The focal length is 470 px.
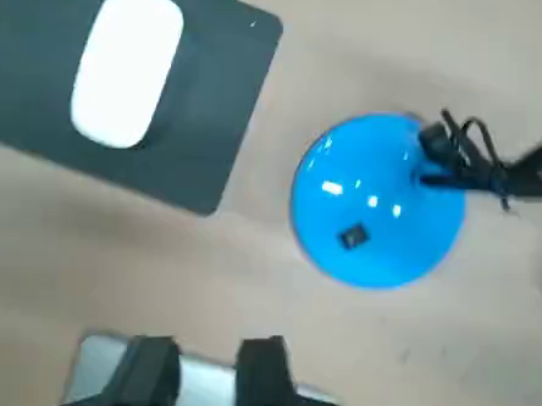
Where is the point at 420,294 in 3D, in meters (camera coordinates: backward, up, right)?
(-0.395, -0.075, 0.122)

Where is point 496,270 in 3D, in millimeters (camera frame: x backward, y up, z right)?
(-402, -56, 186)

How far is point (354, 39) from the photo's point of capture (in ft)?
1.209

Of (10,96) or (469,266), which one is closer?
(10,96)

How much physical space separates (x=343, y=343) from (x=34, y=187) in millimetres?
273

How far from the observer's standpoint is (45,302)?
352 mm

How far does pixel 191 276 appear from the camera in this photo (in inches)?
14.42

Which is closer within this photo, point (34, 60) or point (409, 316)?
point (34, 60)

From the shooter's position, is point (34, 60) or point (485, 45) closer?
point (34, 60)

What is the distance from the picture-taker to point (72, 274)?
353mm

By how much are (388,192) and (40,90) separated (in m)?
0.273

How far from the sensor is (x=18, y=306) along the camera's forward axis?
349mm

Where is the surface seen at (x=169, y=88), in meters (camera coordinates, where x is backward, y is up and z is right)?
(-0.350, 0.086, -0.076)

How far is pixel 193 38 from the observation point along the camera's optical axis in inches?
13.76

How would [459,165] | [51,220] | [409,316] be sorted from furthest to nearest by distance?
[409,316], [51,220], [459,165]

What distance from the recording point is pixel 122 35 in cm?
31.8

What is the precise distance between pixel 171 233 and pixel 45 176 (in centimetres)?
10.4

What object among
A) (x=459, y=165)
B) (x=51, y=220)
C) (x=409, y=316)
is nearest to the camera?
(x=459, y=165)

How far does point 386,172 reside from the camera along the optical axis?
37.0cm

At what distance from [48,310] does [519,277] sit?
38.4 centimetres

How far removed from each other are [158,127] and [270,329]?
0.182m

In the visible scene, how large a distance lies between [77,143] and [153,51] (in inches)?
3.52

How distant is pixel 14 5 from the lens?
12.99 inches
